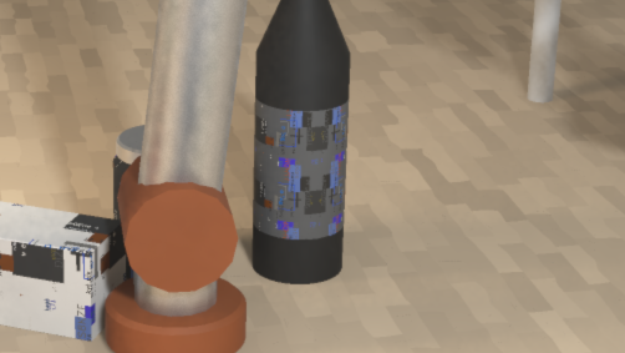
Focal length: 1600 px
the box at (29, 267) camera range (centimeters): 120.1
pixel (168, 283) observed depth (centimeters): 114.9
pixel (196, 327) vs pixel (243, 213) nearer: pixel (196, 327)
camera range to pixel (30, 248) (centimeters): 119.4
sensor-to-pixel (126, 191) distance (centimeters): 117.4
